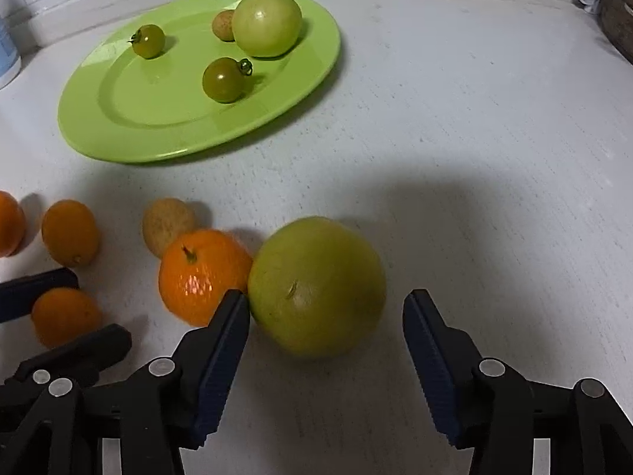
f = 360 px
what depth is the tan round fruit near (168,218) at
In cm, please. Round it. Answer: Approximately 15 cm.
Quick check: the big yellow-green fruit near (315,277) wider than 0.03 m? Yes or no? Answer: yes
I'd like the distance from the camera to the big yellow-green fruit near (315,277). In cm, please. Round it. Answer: Somewhere near 11 cm.
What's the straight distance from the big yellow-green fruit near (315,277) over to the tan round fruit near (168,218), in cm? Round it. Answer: ~8 cm
